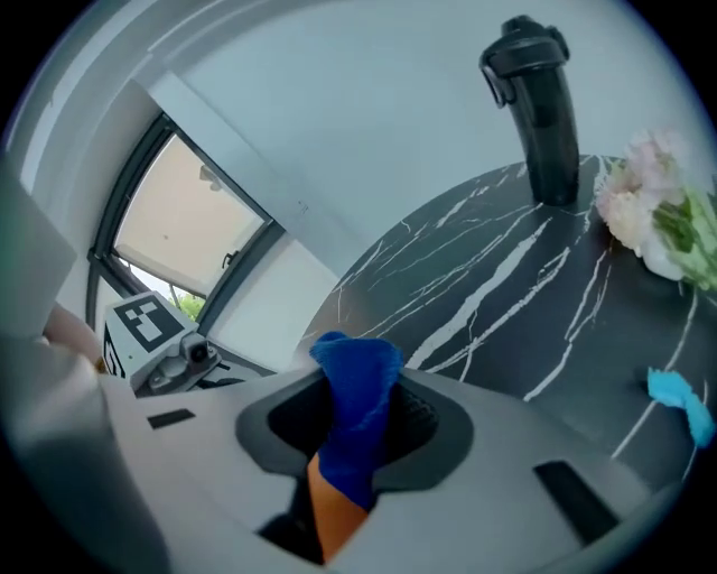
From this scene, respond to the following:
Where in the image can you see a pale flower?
[644, 214]

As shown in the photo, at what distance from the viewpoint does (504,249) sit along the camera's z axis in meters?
0.156

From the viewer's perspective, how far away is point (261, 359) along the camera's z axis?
2.801 ft

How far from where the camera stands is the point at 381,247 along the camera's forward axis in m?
0.338

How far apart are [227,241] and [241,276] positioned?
0.356m

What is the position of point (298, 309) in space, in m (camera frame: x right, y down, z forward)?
(-0.309, 0.136, 0.829)

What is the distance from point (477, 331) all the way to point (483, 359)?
0.026 metres

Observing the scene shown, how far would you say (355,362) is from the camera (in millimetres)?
81

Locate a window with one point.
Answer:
[180,237]

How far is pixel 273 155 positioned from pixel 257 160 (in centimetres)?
6.1

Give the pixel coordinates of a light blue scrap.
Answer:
[678,403]

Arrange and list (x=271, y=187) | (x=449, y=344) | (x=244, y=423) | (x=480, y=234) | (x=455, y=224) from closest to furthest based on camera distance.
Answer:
1. (x=244, y=423)
2. (x=449, y=344)
3. (x=480, y=234)
4. (x=455, y=224)
5. (x=271, y=187)

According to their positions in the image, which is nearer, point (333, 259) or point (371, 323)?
point (371, 323)

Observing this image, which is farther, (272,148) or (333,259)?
(333,259)

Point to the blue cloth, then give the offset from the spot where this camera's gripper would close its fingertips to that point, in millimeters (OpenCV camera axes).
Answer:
[356,394], offset (6, 3, -30)

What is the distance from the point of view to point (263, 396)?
0.058 m

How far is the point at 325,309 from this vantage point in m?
0.328

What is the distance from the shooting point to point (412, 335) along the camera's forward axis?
0.175 meters

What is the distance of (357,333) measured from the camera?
230 millimetres

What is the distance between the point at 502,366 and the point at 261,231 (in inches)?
35.93

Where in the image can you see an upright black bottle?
[537,102]

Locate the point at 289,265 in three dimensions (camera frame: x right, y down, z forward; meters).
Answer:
(-0.338, -0.089, 0.785)
